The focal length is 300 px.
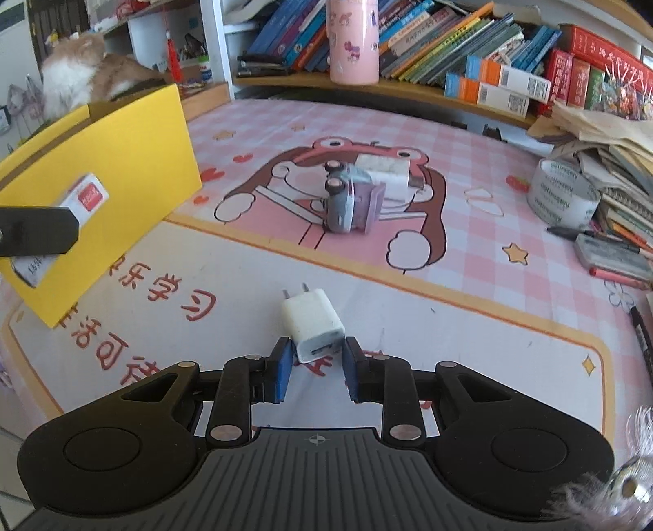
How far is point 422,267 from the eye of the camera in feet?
0.686

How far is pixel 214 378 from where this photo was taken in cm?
9.1

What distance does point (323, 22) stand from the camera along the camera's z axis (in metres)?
0.441

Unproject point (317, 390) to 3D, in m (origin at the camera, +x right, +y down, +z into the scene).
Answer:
(0.001, 0.063, 0.153)

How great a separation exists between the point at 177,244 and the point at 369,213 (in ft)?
0.523

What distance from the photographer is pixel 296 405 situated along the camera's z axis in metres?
0.148

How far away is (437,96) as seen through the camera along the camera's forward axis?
408 mm

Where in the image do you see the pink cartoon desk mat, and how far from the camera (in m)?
[469, 134], 0.385 m

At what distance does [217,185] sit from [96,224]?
13.7 centimetres

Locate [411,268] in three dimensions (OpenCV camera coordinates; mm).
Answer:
(68, -2, 209)

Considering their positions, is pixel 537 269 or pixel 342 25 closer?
pixel 537 269

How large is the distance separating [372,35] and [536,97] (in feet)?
0.922

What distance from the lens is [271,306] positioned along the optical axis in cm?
19.3

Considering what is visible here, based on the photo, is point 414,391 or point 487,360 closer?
point 414,391

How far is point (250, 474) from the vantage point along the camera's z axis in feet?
0.147

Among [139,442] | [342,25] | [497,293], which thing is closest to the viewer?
[139,442]

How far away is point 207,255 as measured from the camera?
229 mm

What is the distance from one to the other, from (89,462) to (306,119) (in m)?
0.475
